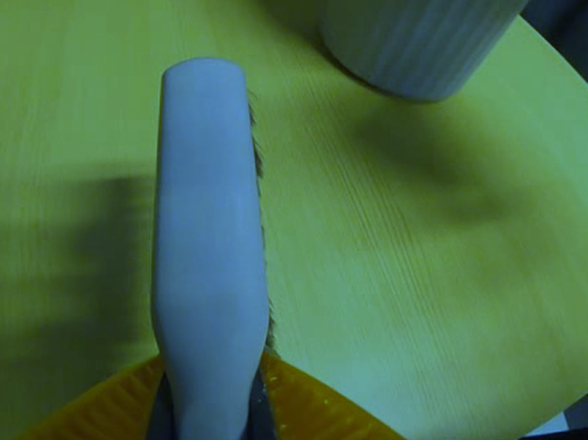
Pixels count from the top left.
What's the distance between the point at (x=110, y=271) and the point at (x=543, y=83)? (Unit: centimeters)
66.8
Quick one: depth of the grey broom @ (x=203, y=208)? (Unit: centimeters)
12.8
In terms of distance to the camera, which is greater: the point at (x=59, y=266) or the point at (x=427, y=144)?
point at (x=427, y=144)
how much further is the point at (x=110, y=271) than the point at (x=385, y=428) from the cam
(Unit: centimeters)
14.8
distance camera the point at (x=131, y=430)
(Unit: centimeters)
9.8
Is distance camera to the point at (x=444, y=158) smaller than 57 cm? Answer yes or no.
yes
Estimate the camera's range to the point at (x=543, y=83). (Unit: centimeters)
58.2
